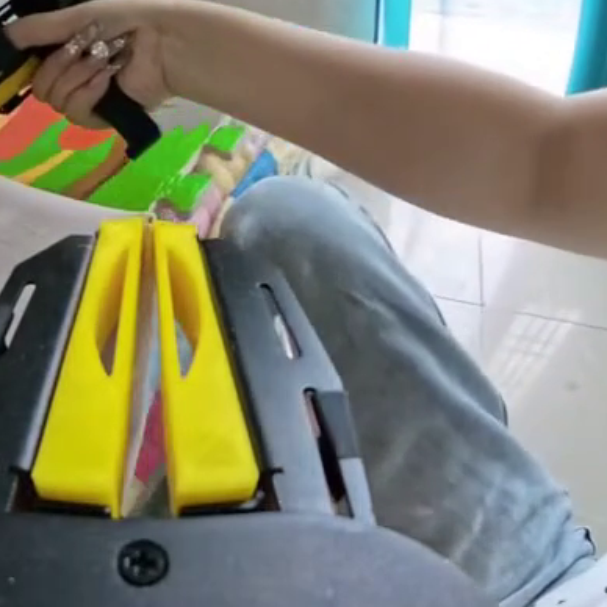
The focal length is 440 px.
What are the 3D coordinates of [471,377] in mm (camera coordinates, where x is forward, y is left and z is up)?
(352, -135, -61)

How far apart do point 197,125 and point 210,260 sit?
0.345 metres

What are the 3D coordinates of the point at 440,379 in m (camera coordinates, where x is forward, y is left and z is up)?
(0.327, -0.101, -0.056)

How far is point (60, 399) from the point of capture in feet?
0.222

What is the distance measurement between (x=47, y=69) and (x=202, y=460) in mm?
230

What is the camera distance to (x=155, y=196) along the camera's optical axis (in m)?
0.329

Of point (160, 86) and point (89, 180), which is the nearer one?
point (160, 86)

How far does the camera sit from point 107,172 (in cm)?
34.6

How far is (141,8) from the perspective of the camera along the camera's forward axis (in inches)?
7.41

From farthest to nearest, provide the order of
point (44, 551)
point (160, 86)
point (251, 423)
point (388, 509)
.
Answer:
point (388, 509) > point (160, 86) > point (251, 423) > point (44, 551)

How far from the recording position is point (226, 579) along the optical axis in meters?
0.051

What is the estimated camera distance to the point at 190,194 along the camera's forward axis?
34.2 centimetres

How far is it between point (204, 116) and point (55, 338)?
1.278 feet

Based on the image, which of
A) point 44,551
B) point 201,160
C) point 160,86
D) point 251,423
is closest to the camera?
point 44,551

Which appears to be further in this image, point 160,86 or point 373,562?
point 160,86

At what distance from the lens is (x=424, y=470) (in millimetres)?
305

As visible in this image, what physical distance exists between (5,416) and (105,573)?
33 millimetres

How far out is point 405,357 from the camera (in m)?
0.320

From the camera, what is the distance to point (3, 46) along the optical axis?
0.165m

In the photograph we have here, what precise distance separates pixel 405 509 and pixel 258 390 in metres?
0.266

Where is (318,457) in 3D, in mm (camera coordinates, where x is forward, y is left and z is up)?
(74, -3, -26)

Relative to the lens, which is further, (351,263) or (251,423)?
(351,263)
